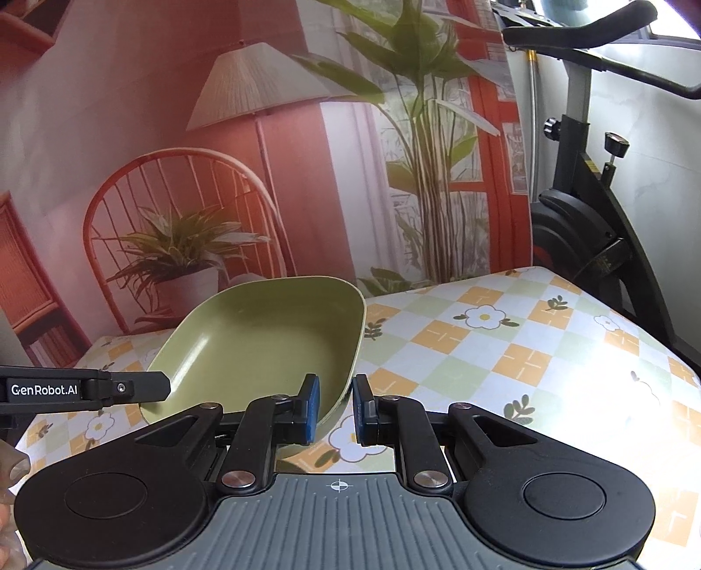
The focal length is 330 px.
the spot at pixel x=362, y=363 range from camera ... 39.2 centimeters
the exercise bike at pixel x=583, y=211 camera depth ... 52.5 centimeters
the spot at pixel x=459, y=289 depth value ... 49.3 centimeters
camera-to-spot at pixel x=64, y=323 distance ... 59.5 centimeters
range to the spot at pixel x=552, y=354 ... 31.7 centimeters
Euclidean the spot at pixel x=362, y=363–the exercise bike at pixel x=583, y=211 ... 57.6 centimeters
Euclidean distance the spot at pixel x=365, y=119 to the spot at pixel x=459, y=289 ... 33.4 centimeters
